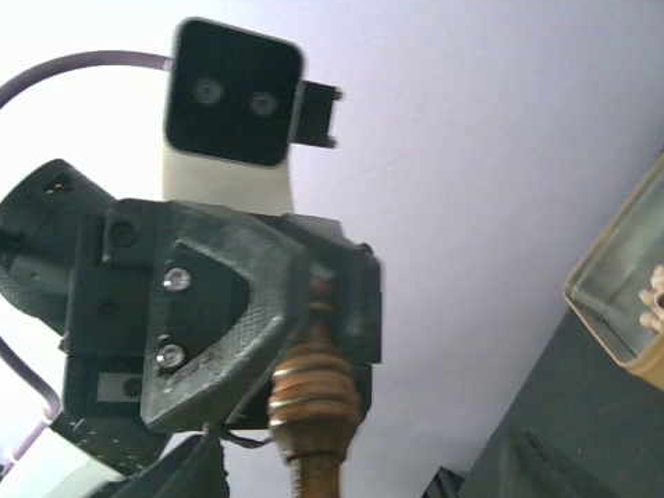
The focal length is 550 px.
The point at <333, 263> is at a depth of 0.11 metres.
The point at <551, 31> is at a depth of 0.71 metres.
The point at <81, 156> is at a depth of 0.68 metres.
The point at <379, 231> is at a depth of 0.72 metres.
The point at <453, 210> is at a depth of 0.72 metres.
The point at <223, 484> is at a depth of 0.10 metres.
